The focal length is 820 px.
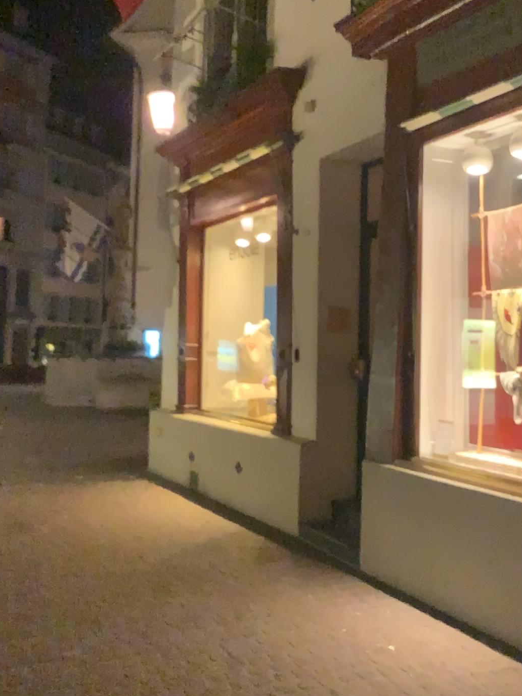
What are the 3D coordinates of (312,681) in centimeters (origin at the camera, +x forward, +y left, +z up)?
(362, -22, -143)

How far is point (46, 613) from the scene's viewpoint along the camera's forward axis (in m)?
4.50

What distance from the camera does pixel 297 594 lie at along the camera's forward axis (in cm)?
469

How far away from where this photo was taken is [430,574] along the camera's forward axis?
4.57 m

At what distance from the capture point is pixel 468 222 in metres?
4.91

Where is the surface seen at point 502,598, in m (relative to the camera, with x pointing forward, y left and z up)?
(4.05, -1.18, -1.22)

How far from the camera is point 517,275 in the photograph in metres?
4.58

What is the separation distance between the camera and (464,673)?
3.67 m

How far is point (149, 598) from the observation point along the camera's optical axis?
4680 millimetres

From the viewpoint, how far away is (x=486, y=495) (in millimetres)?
4160

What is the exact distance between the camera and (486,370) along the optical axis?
191 inches

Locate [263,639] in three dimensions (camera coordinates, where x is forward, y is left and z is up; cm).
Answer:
(407, -1, -142)
